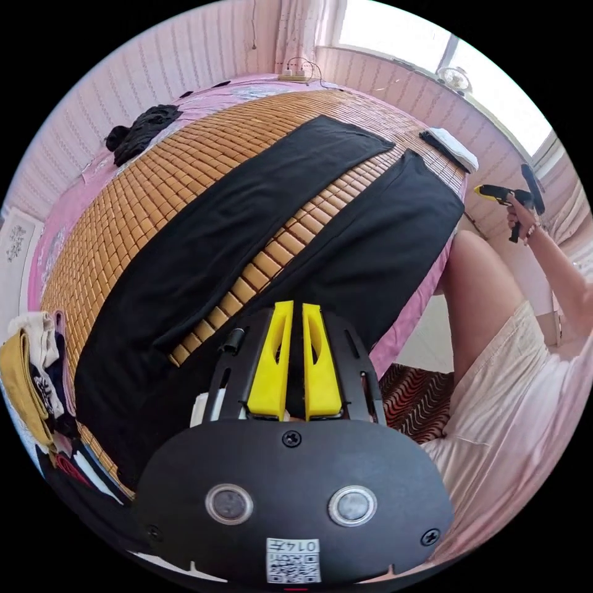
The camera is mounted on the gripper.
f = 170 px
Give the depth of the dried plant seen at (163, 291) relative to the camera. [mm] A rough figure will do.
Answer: I'd need a view that shows the dried plant, and this one doesn't.
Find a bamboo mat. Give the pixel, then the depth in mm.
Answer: (185, 180), 269 mm
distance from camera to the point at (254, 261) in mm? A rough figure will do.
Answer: 231 mm
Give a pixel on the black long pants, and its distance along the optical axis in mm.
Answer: (259, 228), 239 mm
